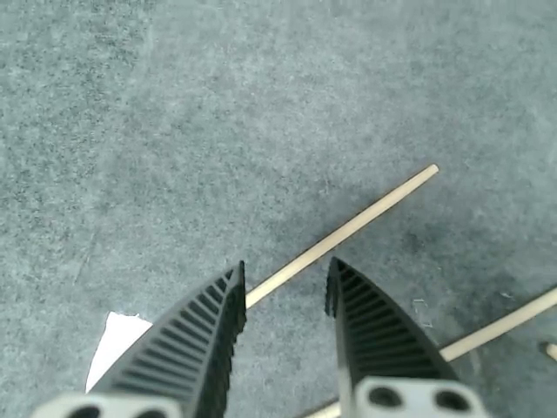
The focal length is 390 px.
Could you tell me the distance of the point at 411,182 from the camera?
0.620ft

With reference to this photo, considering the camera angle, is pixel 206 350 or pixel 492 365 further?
pixel 492 365

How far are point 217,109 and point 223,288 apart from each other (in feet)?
0.349

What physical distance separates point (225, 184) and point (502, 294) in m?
0.140

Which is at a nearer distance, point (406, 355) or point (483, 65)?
point (406, 355)

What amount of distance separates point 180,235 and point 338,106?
0.100 m

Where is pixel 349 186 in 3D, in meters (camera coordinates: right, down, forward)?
(0.035, -0.011, 0.190)

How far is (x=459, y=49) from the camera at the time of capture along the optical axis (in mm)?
197

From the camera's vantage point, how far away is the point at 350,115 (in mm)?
193

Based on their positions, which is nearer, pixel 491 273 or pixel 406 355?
pixel 406 355

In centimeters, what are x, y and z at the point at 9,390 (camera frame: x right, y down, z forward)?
(-12.7, 8.6, 18.5)

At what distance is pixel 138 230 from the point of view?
19.1cm

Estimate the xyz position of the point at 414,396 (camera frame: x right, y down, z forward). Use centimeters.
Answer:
(2.3, 3.2, 6.7)

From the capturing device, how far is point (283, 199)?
0.190 m

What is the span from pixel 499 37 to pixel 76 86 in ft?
0.701

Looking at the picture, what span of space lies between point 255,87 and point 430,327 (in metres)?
0.142

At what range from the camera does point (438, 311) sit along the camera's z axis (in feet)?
0.602

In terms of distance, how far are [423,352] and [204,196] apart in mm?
132

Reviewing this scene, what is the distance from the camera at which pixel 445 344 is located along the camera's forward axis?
0.598 ft

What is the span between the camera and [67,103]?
0.647 ft

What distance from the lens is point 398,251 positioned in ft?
0.612
